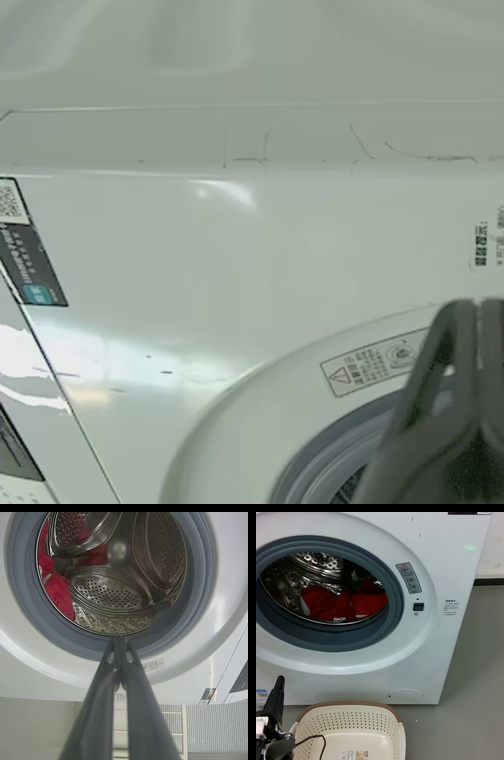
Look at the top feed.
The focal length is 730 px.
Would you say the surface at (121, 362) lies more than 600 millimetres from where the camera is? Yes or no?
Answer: No
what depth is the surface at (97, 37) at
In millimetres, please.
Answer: 440 millimetres
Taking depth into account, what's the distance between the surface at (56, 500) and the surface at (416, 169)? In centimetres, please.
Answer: 32.4 centimetres
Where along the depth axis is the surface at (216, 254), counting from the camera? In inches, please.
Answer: 12.7 inches
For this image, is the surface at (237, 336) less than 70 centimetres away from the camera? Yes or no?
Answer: Yes
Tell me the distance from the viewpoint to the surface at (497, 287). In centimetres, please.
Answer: 29.6 centimetres
